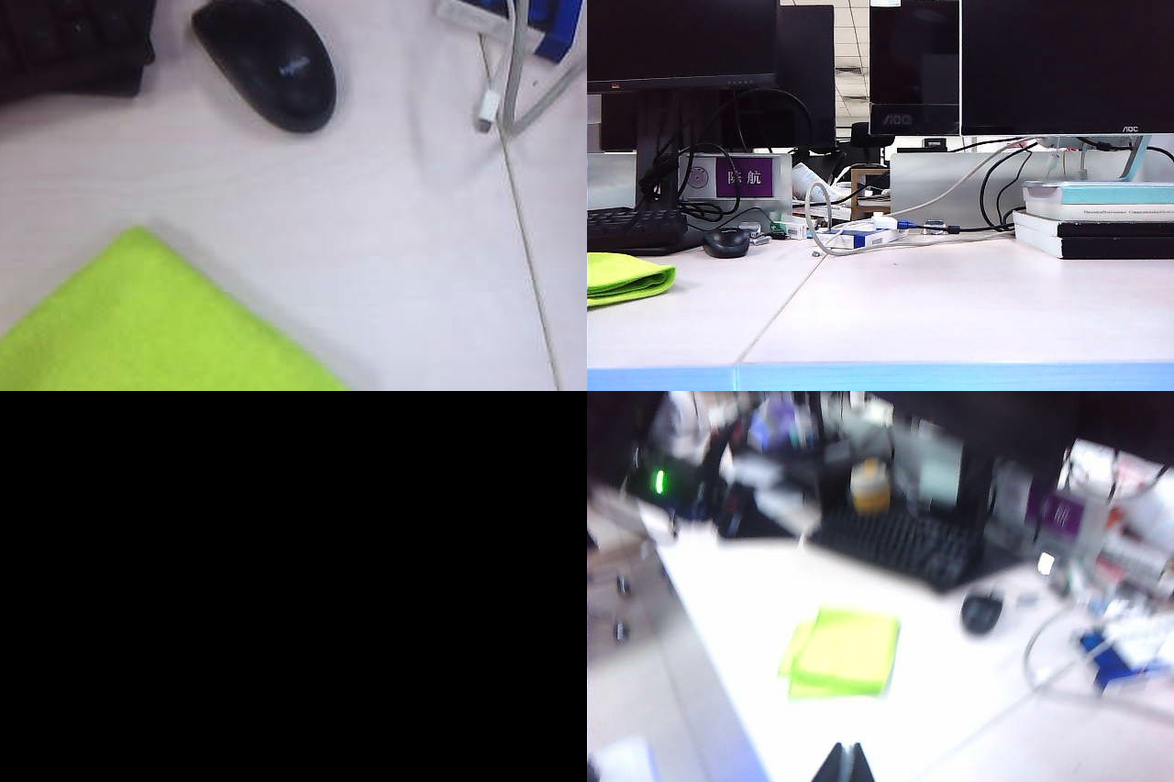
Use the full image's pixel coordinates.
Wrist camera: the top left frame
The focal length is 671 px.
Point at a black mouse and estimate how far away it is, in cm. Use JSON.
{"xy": [266, 59], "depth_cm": 39.9}
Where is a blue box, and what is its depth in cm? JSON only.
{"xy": [565, 11], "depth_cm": 47.7}
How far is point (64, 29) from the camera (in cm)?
37.4
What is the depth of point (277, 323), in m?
0.369
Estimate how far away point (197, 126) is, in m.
0.411
